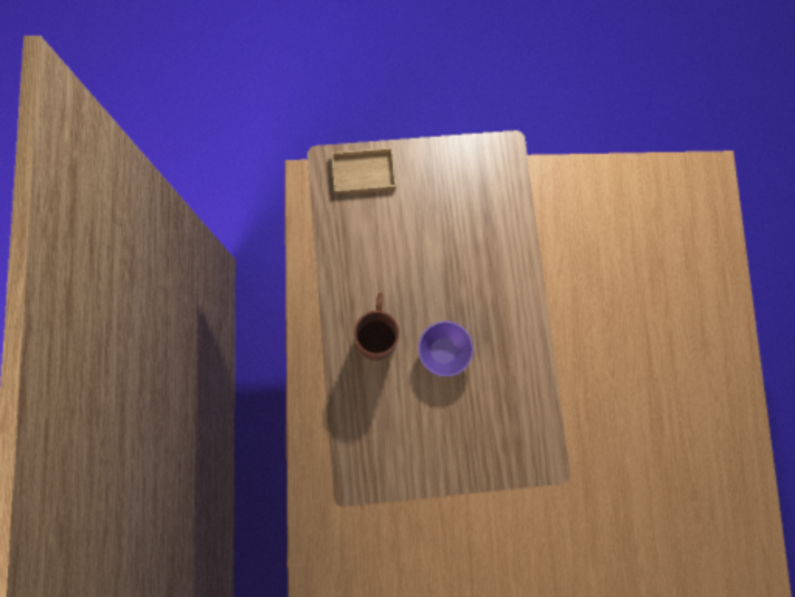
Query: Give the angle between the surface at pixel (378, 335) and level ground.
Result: 0 deg.
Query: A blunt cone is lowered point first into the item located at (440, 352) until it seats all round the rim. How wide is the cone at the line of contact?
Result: 86 mm.
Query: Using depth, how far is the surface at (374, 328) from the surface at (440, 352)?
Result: 118 mm.
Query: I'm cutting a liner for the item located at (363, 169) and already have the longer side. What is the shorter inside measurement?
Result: 67 mm.
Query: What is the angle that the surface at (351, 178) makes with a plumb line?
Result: 90 deg.
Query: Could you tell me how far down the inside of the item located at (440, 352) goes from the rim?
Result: 38 mm.
